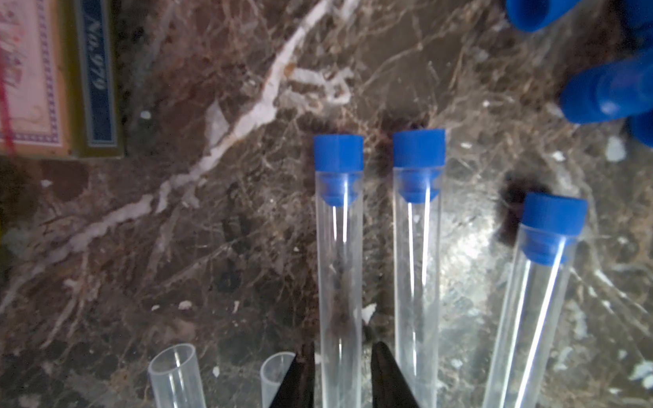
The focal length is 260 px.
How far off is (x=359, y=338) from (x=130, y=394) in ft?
0.328

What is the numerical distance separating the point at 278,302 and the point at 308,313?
0.012m

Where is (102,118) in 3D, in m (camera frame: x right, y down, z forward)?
(-0.070, -0.025, 0.087)

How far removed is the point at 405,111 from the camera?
0.087 m

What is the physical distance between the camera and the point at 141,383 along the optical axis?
114 millimetres

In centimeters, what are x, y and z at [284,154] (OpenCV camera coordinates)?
(-1.4, -1.6, 9.3)

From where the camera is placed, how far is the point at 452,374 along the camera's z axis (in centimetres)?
10.2

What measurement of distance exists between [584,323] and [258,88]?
0.142 meters

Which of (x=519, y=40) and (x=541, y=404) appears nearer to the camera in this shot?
(x=519, y=40)

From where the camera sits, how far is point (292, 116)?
0.090m

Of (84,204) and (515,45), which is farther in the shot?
(84,204)

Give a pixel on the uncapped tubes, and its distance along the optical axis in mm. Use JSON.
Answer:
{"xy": [175, 388], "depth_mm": 112}

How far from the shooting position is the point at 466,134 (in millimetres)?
86

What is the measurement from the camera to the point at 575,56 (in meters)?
0.079

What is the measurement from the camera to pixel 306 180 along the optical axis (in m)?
0.094

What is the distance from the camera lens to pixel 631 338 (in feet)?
0.305

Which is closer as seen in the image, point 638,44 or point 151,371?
point 638,44
